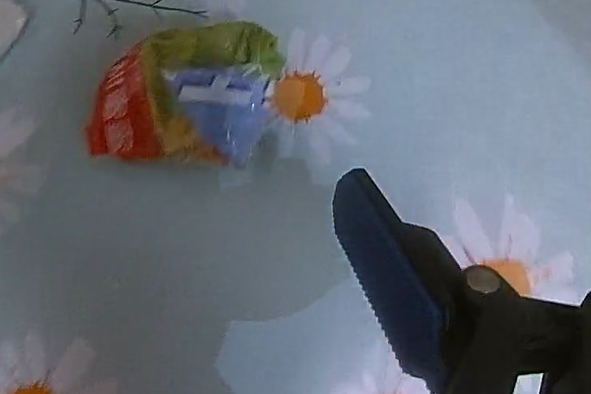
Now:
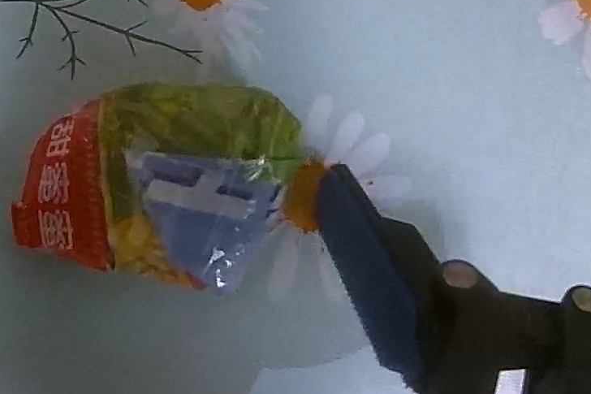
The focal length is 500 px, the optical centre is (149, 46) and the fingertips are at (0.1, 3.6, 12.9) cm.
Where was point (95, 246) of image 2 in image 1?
[148, 141]
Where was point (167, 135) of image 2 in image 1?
[189, 58]
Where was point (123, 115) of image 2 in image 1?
[158, 48]
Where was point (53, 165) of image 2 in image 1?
[114, 91]
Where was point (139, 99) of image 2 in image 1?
[167, 38]
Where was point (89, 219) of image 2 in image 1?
[142, 123]
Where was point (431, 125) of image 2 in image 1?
[382, 39]
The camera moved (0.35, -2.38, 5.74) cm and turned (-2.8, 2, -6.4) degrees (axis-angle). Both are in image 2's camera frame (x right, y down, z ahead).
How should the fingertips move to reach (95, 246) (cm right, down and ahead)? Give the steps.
Match in image 1: (148, 141)
Lens distortion: too large to triangulate
Depth by eye ≈ 11.0 cm
Right of the camera ≈ -1.3 cm
Down from the camera ≈ 4.7 cm
Offset = (right, down, depth) - fingertips = (-1.3, 4.7, 11.0) - (0.1, 3.6, 12.9) = (-1.4, 1.1, -1.9) cm
Between the fingers? yes
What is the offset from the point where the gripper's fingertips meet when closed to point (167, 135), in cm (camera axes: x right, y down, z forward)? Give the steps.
Match in image 1: (189, 58)
Lens distortion: small
Without the rotation = (189, 58) rotated by (2.8, -2, 6.4) degrees = (171, 37)
Shift in y = 37 - 135 = -98 px
Pixels from centre = 37 - 46 = -9 px
Depth = (focal length × move down - pixels from centre × move ahead) / shift = (500 × (-2.38) - (-9) × 5.74) / (-98) = (-1190 - (-51.66)) / (-98) = -1138.34 / (-98) = 11.6 cm
Right of the camera = (x - centre x) × depth / focal length = (167 - 149) × 11.6 / 500 = 0.4 cm
Down from the camera = (y - centre y) × depth / focal length = (135 - 46) × 11.6 / 500 = 2.1 cm
Offset = (right, down, depth) - fingertips = (0.4, 2.1, 11.6) - (0.1, 3.6, 12.9) = (0.3, -1.5, -1.3) cm
Between the fingers? no
